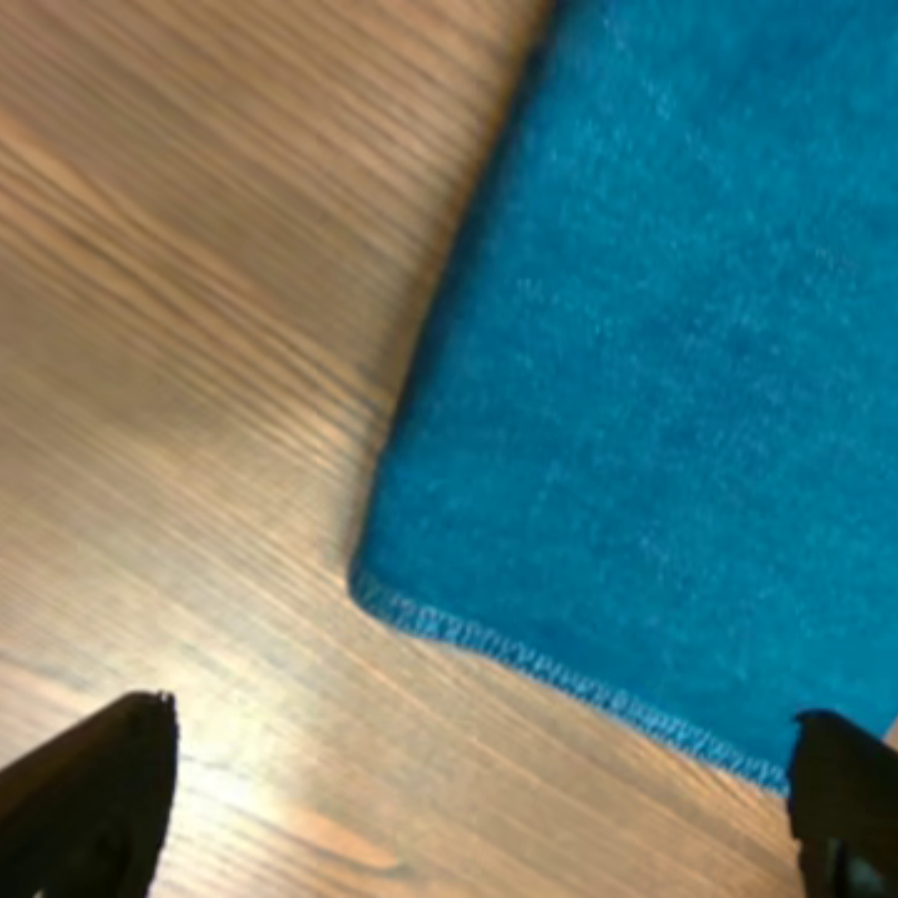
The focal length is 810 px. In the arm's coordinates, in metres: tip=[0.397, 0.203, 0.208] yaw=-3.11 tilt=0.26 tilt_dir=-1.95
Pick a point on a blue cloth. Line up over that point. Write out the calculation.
Blue cloth: at (851, 213)
Going straight down, the gripper lands at: (422, 445)
Error right in the image ~ 0.127 m
Error up in the image ~ 0.072 m
Image right, in the arm's axes = (cos(yaw), sin(yaw)) = (cos(-3.11), sin(-3.11)) = (-1.000, -0.032)
Image up, in the arm's axes = (-sin(yaw), cos(yaw)) = (0.032, -1.000)
Move = error right * image right + error up * image up = 0.127 * (-1.000, -0.032) + 0.072 * (0.032, -1.000) = (-0.125, -0.076) m
Goal = tip + move = (0.397, 0.203) + (-0.125, -0.076) = (0.272, 0.127) m
Distance to move = sqrt((-0.125)**2 + (-0.076)**2) = 0.146 m
Lined up before moving (within 0.02 m)? 0.146 >= 0.02, so no
